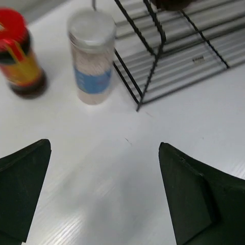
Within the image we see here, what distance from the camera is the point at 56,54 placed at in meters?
0.393

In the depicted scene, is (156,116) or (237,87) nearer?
(156,116)

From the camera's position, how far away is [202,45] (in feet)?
1.457

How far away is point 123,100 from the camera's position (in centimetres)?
36.9

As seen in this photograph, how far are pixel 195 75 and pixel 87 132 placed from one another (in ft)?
0.804

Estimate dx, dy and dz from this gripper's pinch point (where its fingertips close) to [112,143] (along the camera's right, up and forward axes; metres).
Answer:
(-0.004, -0.016, 0.185)

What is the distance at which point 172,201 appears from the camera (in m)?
0.119

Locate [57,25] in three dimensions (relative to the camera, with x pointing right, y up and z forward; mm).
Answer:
(-139, 210, 424)

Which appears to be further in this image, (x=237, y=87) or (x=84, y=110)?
(x=237, y=87)

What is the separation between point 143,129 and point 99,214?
154mm

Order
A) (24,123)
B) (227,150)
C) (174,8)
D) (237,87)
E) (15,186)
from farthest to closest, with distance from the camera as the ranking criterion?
(237,87), (227,150), (24,123), (174,8), (15,186)

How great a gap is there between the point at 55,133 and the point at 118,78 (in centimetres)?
15.7

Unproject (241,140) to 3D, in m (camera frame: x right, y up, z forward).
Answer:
(0.210, -0.032, 0.364)

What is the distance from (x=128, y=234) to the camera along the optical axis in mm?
283

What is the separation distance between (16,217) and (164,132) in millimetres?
286

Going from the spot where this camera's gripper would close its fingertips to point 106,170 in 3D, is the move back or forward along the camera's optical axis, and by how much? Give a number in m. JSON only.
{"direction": "forward", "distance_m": 0.166}

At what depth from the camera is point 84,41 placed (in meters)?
0.225

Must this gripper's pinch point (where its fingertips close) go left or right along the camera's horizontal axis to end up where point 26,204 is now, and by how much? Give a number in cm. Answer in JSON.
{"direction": "left", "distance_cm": 4.0}

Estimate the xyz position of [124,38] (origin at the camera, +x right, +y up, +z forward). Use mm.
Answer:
(3, 180, 429)

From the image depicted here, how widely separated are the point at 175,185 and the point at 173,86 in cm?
30.6

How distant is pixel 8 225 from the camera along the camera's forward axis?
0.090m

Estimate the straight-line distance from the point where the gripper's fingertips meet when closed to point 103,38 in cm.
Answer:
13.9

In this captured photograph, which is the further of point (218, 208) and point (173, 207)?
point (173, 207)

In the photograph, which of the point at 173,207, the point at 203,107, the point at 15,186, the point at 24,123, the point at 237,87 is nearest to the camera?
the point at 15,186

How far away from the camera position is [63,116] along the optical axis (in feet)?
1.125

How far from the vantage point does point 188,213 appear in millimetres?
96
